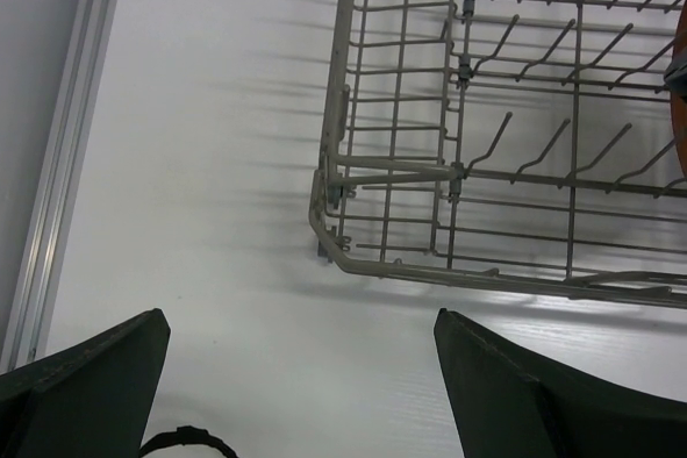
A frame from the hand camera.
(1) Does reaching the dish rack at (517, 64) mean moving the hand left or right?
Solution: Right.
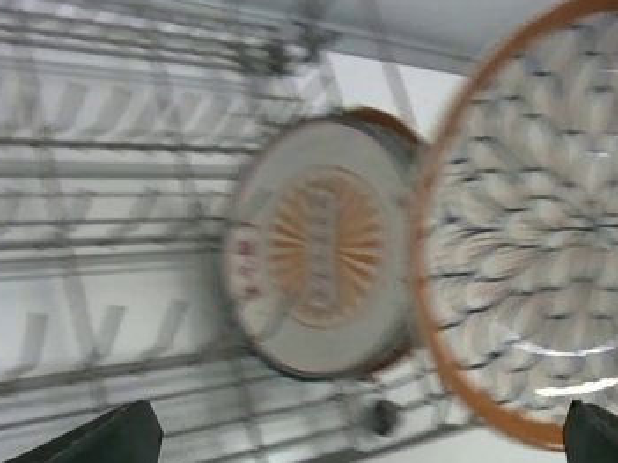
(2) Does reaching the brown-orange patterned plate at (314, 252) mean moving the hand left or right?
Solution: Left.
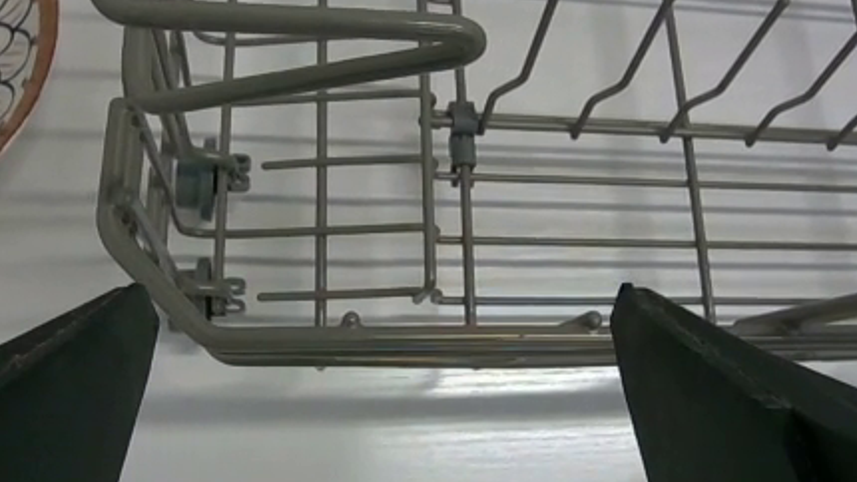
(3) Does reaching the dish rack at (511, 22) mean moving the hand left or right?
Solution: Right.
